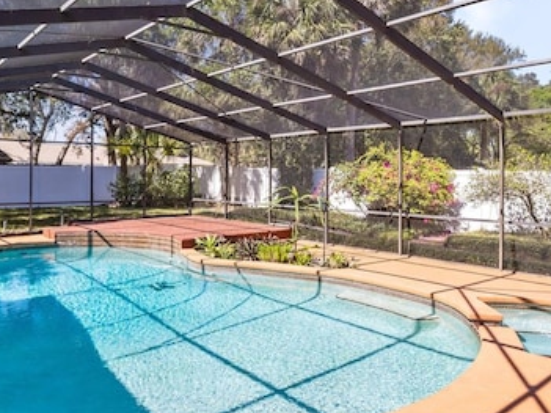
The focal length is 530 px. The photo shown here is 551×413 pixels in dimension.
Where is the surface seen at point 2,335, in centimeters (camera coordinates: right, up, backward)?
(-333, -156, -635)

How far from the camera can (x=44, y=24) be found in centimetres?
629

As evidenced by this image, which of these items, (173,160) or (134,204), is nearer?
(134,204)

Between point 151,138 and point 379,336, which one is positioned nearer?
point 379,336

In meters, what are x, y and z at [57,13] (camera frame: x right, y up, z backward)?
(-2.67, 2.36, -6.16)

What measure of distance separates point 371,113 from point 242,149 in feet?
43.3

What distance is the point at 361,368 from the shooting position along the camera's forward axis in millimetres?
5382

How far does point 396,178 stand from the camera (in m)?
11.8

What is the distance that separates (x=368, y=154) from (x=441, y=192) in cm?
223

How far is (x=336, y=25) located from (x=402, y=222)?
15.2 ft

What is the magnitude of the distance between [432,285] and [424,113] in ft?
11.1

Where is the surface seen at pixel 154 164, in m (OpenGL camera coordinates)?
(-4.46, 1.58, -19.06)

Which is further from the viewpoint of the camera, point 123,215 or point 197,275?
point 123,215

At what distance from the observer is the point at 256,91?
525 inches

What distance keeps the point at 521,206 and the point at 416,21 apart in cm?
556

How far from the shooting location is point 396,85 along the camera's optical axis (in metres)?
8.41

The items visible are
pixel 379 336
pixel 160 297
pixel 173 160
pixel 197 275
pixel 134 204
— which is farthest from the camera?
pixel 173 160

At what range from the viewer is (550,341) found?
620cm

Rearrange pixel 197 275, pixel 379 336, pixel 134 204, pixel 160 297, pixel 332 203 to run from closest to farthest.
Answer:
pixel 379 336 < pixel 160 297 < pixel 197 275 < pixel 332 203 < pixel 134 204

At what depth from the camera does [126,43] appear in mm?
8555

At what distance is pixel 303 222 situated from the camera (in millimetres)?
13321

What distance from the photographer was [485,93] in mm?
9671

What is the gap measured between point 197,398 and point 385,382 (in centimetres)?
176
